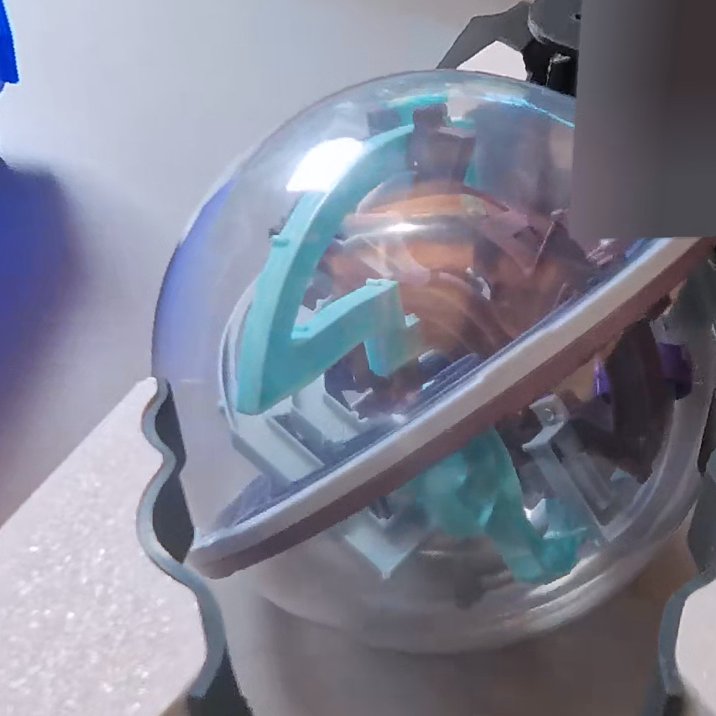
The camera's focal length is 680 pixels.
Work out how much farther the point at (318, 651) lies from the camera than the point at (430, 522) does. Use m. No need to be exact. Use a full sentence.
In this image, the point at (318, 651) is behind the point at (430, 522) by roughly 0.08 m.

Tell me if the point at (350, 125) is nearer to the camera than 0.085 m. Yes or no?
No.

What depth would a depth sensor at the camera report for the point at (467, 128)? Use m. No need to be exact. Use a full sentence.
Seen from the camera, the point at (467, 128) lies at a depth of 0.16 m.

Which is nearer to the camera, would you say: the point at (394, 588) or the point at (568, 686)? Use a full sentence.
The nearer to the camera, of the point at (394, 588) and the point at (568, 686), is the point at (394, 588).

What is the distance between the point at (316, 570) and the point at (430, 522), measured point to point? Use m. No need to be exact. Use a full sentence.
The distance separating the point at (316, 570) and the point at (430, 522) is roughly 0.03 m.

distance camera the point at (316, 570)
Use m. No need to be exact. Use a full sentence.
Looking through the camera, the point at (316, 570) is about 0.14 m away.

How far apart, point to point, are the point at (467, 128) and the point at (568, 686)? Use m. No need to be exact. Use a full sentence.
The distance from the point at (467, 128) to the point at (568, 686) is 0.18 m.

